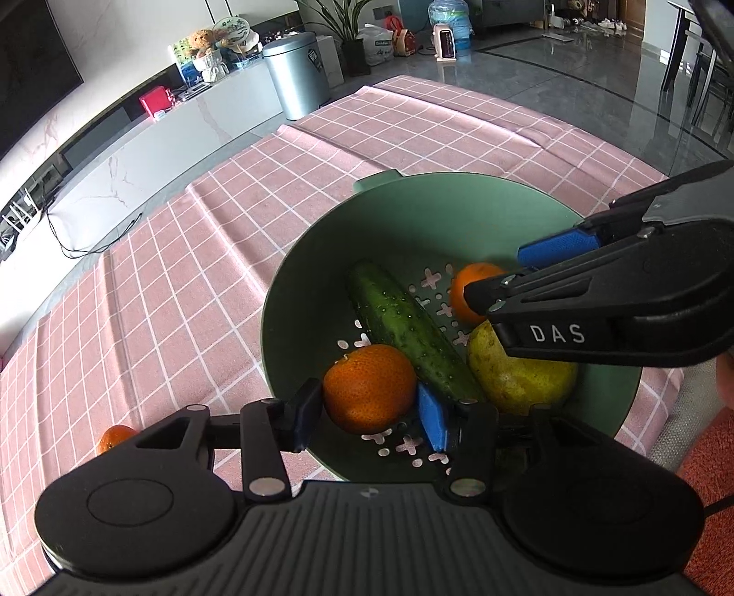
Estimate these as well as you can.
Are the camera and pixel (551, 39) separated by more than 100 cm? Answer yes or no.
Yes.
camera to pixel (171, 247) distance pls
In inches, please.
14.2 in.
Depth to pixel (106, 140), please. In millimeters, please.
1192 mm.
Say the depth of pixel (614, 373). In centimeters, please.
13.4 cm.
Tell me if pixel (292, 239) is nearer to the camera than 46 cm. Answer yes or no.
Yes.
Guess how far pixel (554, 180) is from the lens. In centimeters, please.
30.7 cm.
